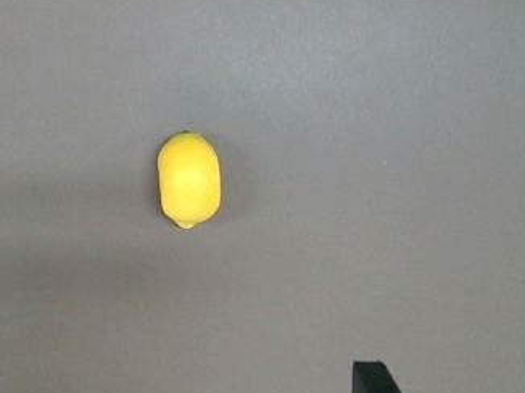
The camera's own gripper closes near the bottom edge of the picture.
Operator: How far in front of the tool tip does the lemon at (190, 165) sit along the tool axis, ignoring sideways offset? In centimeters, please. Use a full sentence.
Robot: The remaining forward travel before the fingers are even with the lemon at (190, 165) is 41.1cm.
